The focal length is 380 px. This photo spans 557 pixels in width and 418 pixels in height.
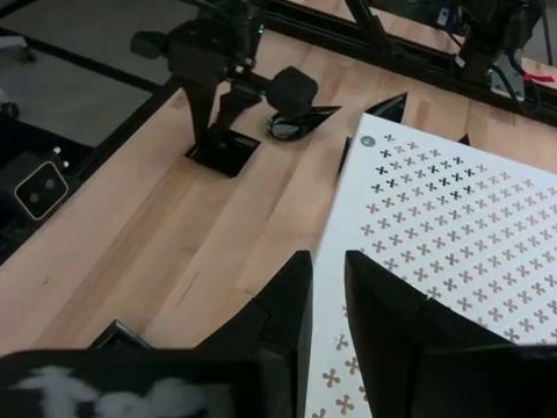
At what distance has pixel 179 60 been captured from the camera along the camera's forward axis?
0.33 meters

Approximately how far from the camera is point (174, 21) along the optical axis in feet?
6.85

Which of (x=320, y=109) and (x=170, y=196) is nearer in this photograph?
(x=170, y=196)

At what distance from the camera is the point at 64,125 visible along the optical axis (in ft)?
5.12

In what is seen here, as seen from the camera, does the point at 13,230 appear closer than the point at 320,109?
Yes

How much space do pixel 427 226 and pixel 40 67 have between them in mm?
2027

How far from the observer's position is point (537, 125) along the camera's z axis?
0.53 m

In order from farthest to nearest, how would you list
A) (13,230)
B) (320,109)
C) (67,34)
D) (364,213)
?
(67,34) → (320,109) → (13,230) → (364,213)

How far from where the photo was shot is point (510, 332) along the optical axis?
177 millimetres

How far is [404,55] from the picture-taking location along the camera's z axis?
1.836 ft

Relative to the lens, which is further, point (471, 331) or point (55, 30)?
point (55, 30)

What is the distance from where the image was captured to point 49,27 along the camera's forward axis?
1.94 metres

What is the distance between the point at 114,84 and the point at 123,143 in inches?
59.20

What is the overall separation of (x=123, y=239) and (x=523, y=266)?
1.049 ft

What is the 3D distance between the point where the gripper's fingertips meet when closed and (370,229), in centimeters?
10.2

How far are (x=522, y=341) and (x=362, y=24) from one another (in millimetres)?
494

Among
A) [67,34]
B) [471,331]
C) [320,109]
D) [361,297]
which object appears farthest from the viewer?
[67,34]

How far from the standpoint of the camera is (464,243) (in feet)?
0.67

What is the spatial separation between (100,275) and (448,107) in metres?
0.49

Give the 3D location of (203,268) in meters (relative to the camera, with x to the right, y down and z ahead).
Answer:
(-0.067, 0.054, 0.348)

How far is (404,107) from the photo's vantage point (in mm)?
489

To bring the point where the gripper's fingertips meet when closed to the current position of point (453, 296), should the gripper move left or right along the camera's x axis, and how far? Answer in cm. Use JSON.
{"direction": "right", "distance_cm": 7.1}

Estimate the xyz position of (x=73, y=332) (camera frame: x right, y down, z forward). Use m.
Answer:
(-0.160, 0.097, 0.305)

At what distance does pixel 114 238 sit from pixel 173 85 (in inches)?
9.21

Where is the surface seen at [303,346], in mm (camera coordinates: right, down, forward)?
(5, 25, 70)

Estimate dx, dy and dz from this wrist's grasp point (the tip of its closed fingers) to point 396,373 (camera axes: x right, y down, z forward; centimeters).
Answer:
(0.4, 1.2, -4.1)

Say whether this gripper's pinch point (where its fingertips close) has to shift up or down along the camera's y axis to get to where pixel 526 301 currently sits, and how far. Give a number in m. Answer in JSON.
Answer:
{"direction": "down", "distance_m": 0.030}
